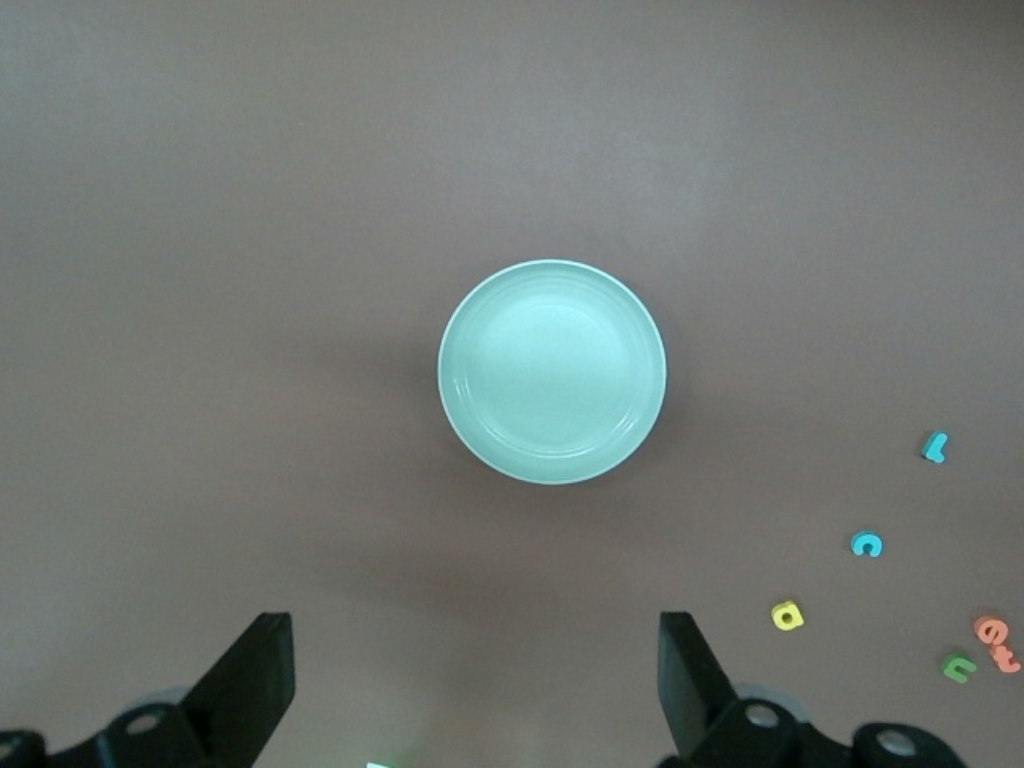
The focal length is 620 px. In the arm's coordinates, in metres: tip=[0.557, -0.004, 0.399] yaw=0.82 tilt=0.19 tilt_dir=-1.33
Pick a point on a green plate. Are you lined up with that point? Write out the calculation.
Green plate: pixel (552, 352)
Where the gripper would land: (551, 351)
Gap right in the picture ~ 0.001 m
Gap up in the picture ~ -0.001 m
Picture right, in the arm's axes = (cos(yaw), sin(yaw)) = (cos(0.82), sin(0.82)) = (0.682, 0.731)
Picture up, in the arm's axes = (-sin(yaw), cos(yaw)) = (-0.731, 0.682)
Move = gap right * picture right + gap up * picture up = 0.001 * (0.682, 0.731) + (-0.001) * (-0.731, 0.682) = (0.001, 0.000) m
Goal = tip + move = (0.557, -0.004) + (0.001, 0.000) = (0.558, -0.004) m
Distance to move = sqrt(0.001**2 + 0.000**2) = 0.001 m
Lined up (within 0.02 m)? 0.001 < 0.02, so yes
